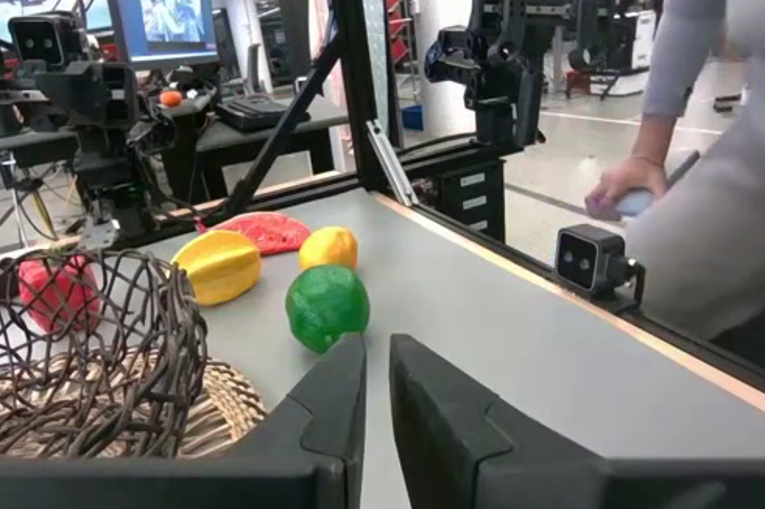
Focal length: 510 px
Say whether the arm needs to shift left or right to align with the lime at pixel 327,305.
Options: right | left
left
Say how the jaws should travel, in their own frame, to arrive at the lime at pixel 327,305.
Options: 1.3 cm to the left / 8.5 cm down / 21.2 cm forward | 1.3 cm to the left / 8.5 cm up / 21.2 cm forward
1.3 cm to the left / 8.5 cm down / 21.2 cm forward
